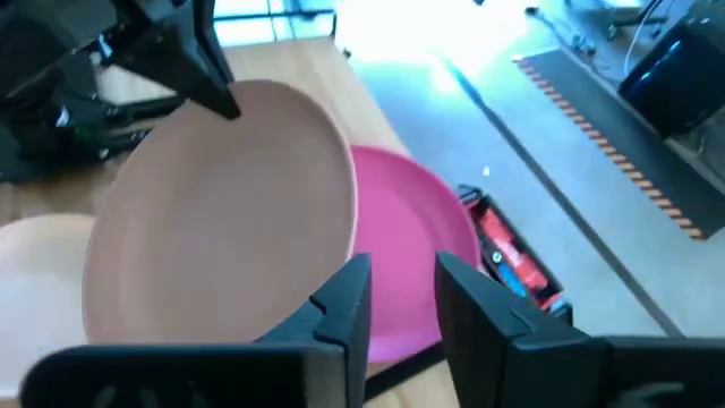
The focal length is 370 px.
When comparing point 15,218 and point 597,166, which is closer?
point 15,218

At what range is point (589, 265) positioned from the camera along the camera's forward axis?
5.362ft

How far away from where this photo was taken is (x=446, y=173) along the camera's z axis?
5.807ft

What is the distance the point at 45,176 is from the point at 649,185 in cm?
249.0

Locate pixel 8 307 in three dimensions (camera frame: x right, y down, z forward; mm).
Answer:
(-367, 104, 370)

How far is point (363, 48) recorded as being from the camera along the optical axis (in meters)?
2.20

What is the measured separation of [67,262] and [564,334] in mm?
505

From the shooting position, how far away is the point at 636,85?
240.4 centimetres

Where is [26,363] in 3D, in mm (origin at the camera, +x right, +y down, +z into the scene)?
(-327, 151, 348)

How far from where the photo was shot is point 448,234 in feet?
1.10

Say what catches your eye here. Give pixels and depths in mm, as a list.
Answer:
- pink plate (414, 261): 328 mm

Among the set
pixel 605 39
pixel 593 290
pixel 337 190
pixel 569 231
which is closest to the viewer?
pixel 337 190

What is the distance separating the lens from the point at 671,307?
160.2 cm

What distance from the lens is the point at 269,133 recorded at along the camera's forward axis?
24.3 centimetres

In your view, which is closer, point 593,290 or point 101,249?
point 101,249

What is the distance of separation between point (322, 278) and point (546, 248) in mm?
1669

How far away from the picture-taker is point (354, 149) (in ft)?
1.16

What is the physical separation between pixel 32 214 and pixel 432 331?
1.548 feet
